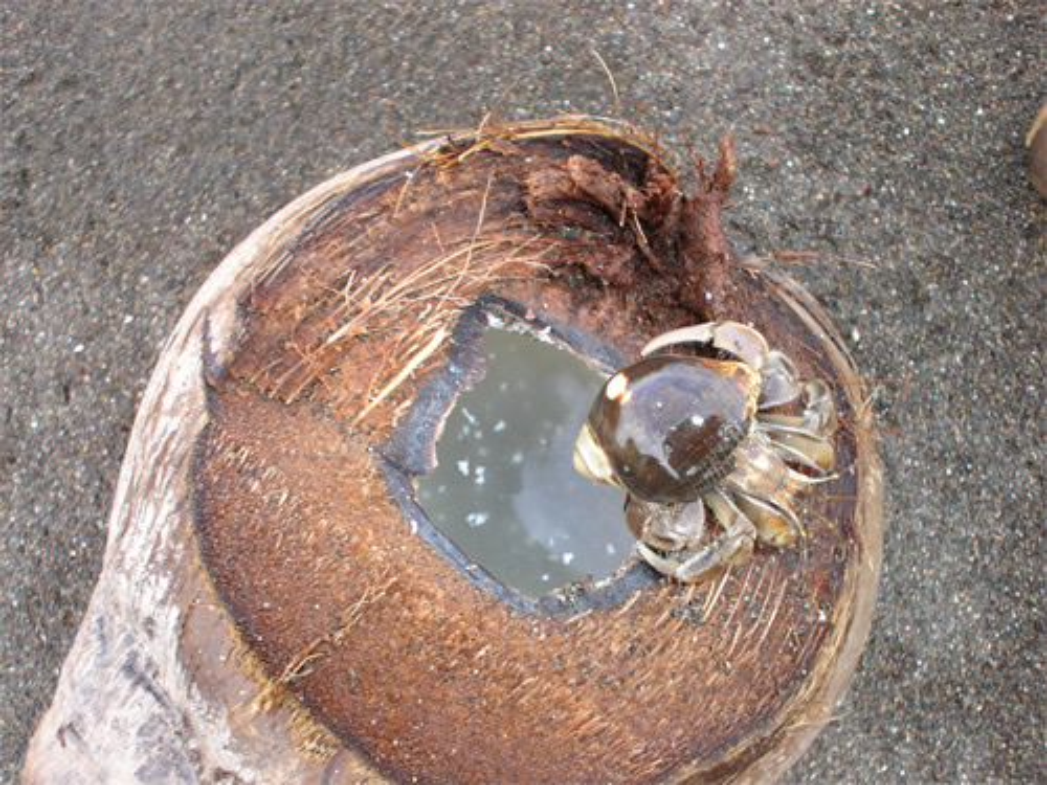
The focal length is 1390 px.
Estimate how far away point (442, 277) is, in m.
0.351
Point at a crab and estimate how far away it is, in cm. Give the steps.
Position in the image: (708, 449)
Opposite edges: (633, 534), (788, 359)
Apparent size = √((788 - 633)² + (534 - 359)²) = 234 px
Actual size ≈ 5.6 cm
Depth = focal length × actual size / apparent size = 1390 × 5.6 / 234 = 33.3 cm
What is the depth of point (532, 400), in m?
0.469
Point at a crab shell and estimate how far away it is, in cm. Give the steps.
Position in the image: (669, 425)
Opposite edges: (576, 467), (759, 384)
Apparent size = √((759 - 576)² + (467 - 384)²) = 201 px
Actual size ≈ 4.6 cm
Depth = focal length × actual size / apparent size = 1390 × 4.6 / 201 = 31.8 cm
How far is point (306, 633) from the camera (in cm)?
33.5
